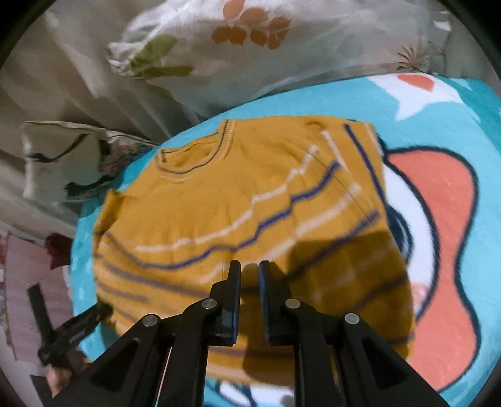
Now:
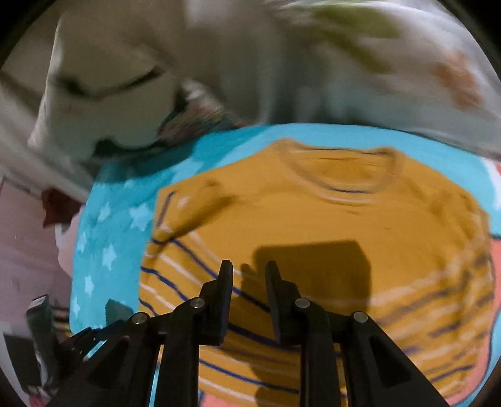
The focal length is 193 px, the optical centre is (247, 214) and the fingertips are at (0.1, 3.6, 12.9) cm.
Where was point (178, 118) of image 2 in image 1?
[107, 158]
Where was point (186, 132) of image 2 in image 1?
[118, 165]
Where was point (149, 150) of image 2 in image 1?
[101, 185]
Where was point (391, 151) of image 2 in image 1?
[225, 123]
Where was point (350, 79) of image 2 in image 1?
[182, 88]
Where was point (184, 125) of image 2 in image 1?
[114, 160]
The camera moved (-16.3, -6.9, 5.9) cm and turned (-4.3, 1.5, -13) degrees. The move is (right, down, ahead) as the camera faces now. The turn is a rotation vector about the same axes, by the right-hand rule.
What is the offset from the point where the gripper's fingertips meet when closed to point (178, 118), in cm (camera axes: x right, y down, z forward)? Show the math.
Match in image 1: (107, 158)
Lens distortion: too large to triangulate
Estimated depth: about 22.9 cm
Right of the camera: about -9.6 cm
Down from the camera: about -13.2 cm
Offset = (right, down, depth) - fingertips = (-9.6, -13.2, 22.9) - (0.1, 3.6, 12.9) = (-9.7, -16.8, 10.0) cm
Between the fingers? no
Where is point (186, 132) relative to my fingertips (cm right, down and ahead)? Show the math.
Match in image 1: (118, 165)
Lens distortion: too large to triangulate
Estimated depth: about 26.1 cm
Right of the camera: about -9.2 cm
Down from the camera: about -12.3 cm
Offset = (right, down, depth) - fingertips = (-9.2, -12.3, 26.1) - (0.1, 3.6, 12.9) = (-9.3, -15.9, 13.2) cm
Between the fingers? no
